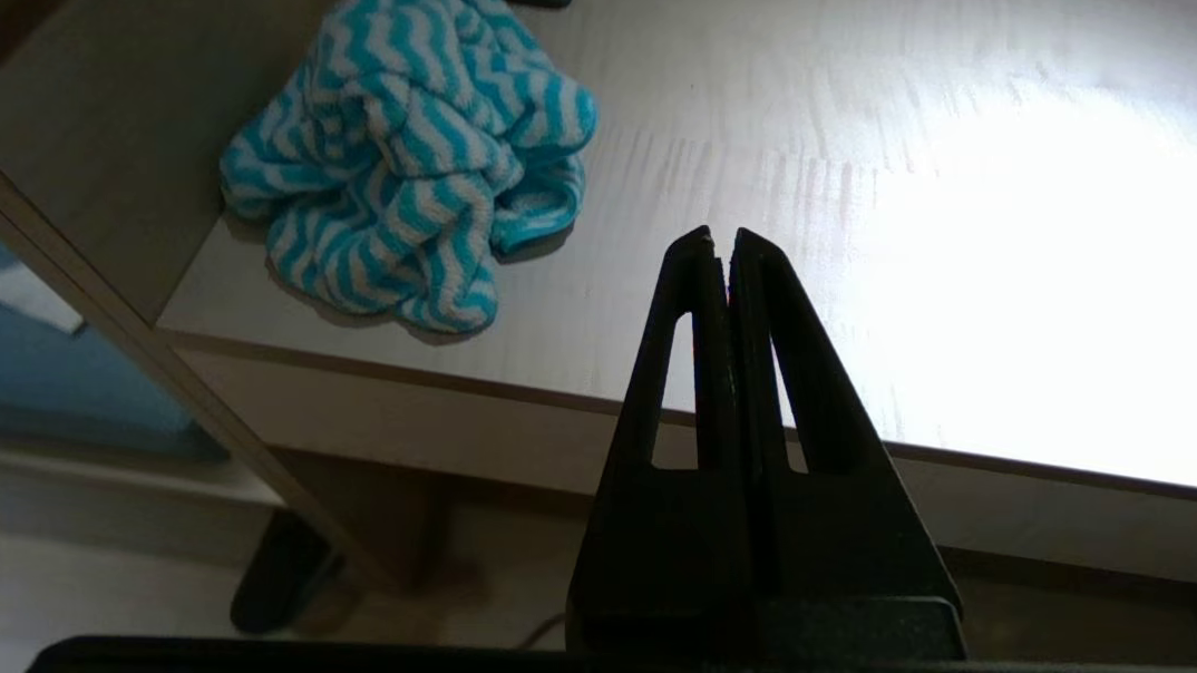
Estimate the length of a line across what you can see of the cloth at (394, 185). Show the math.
Actual span ≈ 19.0 cm
Opposite edges: (307, 292), (524, 27)
Span in pixels = √((524 - 307)² + (292 - 27)²) = 343 px
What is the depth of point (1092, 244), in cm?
48.0
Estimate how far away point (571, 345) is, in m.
0.397
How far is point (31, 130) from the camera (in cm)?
28.7
